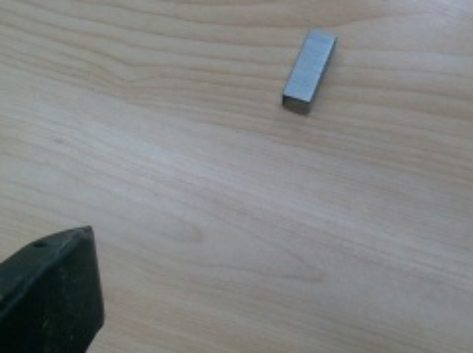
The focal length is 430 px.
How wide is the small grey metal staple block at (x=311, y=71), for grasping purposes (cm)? roughly 1.3 centimetres
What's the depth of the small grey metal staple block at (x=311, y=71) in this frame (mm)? roughly 177 millimetres
